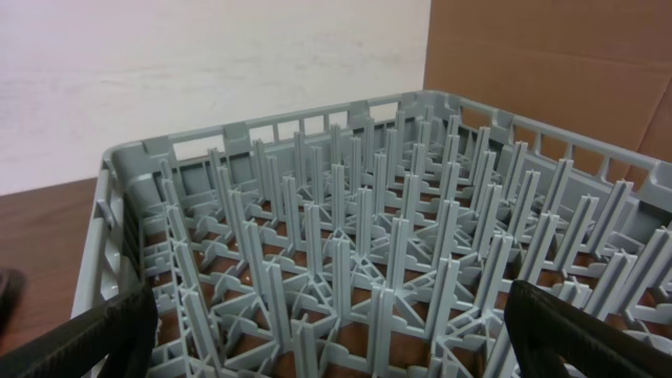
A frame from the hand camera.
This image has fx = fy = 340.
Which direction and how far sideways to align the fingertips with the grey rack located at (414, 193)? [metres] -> 0.081 m right
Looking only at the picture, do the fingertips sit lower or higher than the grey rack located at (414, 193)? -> lower
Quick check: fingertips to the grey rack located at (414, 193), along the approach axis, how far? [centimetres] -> about 24.2 cm
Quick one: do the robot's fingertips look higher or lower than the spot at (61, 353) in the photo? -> higher
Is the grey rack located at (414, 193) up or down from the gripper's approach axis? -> down
